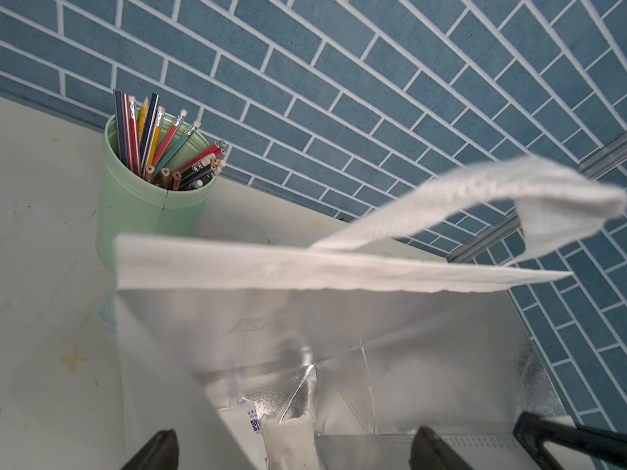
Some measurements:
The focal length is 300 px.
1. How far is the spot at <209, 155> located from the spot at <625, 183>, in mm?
approximately 835 millimetres
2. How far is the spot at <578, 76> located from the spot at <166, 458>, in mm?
approximately 750 millimetres
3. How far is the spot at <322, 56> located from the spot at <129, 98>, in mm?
approximately 288 millimetres
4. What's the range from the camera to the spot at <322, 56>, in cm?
approximately 46.3 centimetres
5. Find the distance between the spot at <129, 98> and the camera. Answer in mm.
approximately 279 millimetres
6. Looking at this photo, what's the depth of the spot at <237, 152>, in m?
approximately 0.548 metres
